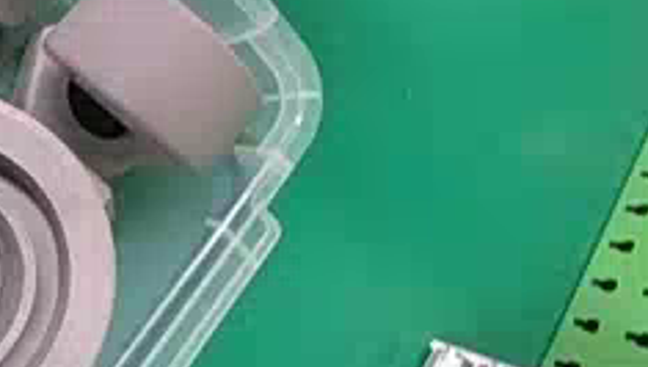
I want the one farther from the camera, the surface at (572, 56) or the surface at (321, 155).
The surface at (572, 56).

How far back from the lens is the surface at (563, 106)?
68 cm.

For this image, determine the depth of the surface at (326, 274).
49 cm.

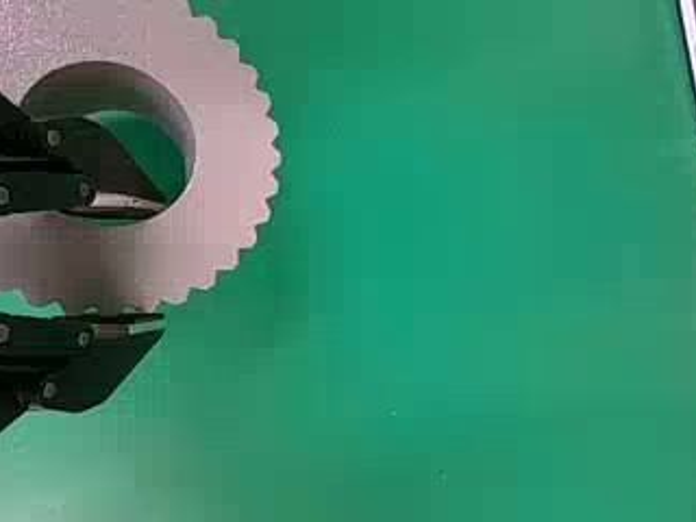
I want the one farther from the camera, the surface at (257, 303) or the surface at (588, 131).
The surface at (588, 131).

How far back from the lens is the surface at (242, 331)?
24 cm.

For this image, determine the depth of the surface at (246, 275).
24 cm.

